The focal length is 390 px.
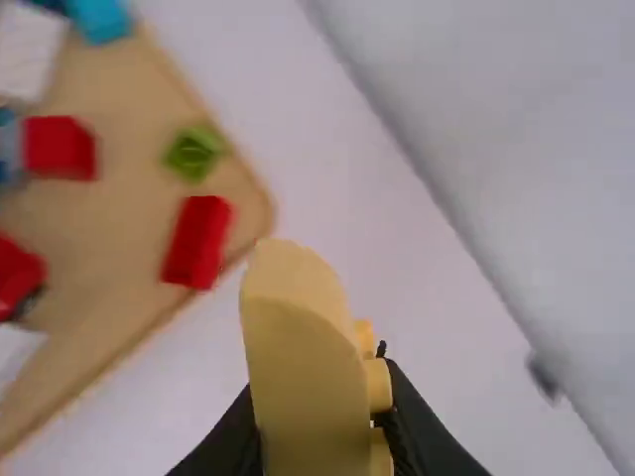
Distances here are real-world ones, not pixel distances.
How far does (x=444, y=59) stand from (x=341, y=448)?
372mm

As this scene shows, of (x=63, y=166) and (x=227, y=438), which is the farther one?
(x=63, y=166)

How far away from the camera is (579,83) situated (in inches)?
11.82

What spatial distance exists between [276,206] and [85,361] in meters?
0.175

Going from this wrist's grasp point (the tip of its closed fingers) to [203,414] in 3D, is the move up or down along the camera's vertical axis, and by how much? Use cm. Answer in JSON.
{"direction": "down", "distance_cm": 8.7}

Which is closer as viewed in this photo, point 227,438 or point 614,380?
point 227,438

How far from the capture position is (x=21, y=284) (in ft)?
0.687

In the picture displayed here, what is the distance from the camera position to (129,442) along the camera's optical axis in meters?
0.246

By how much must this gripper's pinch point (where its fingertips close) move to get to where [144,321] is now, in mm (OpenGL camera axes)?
(-123, -20, -166)

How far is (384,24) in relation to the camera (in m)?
0.373

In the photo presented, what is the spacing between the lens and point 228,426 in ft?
0.208

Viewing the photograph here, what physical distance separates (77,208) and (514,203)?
0.388 meters

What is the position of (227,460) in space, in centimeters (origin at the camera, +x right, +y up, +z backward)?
(-1.4, -3.1, -5.5)

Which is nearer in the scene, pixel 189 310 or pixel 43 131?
pixel 43 131

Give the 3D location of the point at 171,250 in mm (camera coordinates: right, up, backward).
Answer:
(-107, -6, -267)

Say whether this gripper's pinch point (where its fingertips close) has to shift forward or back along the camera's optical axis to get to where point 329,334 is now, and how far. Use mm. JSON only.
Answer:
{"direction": "back", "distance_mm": 36}

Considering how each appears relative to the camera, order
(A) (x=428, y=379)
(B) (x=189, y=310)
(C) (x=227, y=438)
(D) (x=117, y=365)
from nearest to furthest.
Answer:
1. (C) (x=227, y=438)
2. (D) (x=117, y=365)
3. (B) (x=189, y=310)
4. (A) (x=428, y=379)

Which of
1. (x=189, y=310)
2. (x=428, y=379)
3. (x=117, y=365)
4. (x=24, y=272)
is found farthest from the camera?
(x=428, y=379)

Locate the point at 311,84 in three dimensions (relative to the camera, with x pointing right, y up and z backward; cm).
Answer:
(-1.5, 15.2, -37.5)

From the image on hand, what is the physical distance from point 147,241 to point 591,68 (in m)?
0.353

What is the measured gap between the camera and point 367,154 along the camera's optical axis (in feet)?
1.293

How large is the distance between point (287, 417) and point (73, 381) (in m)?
0.236

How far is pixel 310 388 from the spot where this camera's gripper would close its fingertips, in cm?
3.6

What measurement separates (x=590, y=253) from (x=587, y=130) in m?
0.128

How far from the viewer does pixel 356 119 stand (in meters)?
0.396

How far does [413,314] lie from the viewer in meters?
0.384

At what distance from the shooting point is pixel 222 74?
0.329m
